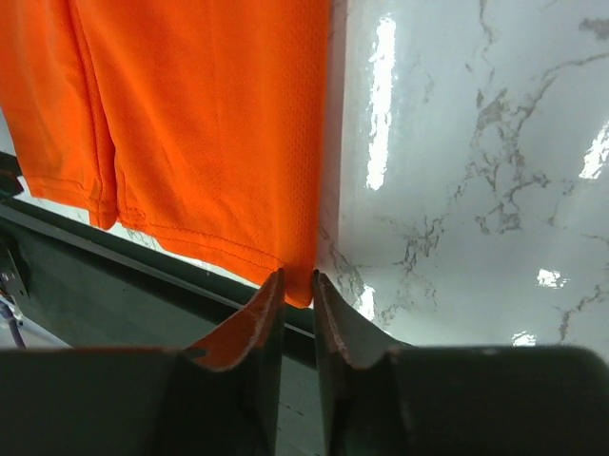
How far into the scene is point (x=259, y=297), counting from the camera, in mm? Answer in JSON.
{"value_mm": 113}
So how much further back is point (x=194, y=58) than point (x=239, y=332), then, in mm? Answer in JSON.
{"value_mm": 51}
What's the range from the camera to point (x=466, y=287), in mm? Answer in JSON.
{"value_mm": 126}
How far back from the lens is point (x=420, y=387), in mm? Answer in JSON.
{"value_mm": 32}
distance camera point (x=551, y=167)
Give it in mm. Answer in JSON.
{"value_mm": 99}
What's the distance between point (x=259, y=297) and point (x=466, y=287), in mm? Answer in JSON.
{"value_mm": 70}
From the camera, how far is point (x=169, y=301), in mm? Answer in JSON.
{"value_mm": 232}
